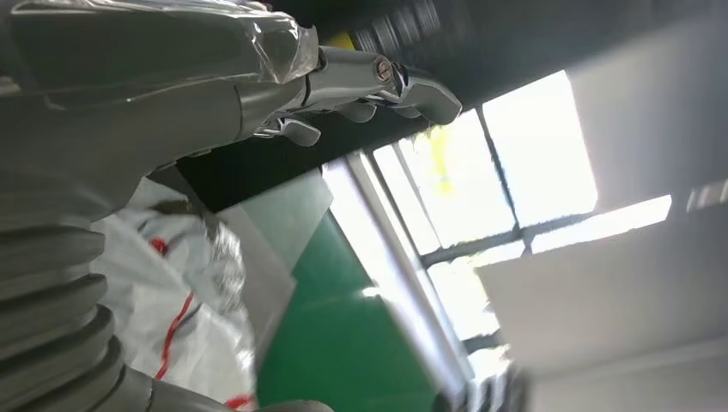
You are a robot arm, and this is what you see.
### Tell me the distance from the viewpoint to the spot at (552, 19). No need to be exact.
Approx. 19 cm

